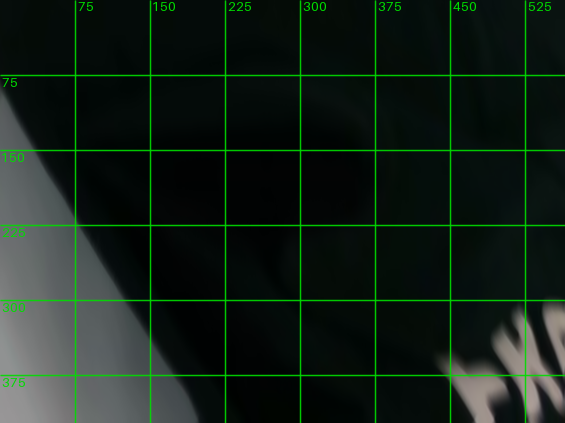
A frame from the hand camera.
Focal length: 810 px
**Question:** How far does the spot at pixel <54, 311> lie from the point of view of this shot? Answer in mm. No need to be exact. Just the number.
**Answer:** 230

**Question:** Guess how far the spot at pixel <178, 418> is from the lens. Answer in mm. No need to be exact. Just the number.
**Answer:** 246

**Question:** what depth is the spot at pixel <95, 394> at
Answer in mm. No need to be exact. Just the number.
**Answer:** 230

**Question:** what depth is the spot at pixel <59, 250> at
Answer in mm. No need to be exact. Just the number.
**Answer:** 237

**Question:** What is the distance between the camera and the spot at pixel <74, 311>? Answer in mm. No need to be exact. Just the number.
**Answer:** 234

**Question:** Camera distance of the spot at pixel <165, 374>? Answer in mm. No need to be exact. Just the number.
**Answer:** 248

